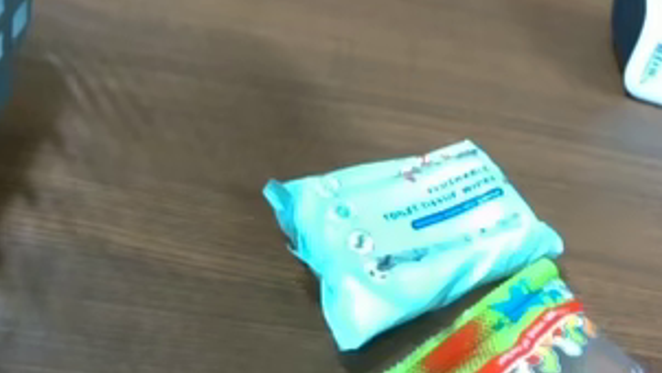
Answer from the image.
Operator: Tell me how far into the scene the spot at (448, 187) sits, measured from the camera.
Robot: 12.8 inches
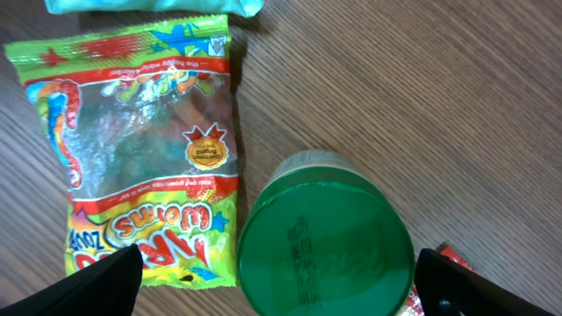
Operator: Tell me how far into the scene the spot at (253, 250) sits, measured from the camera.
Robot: 3.9 inches
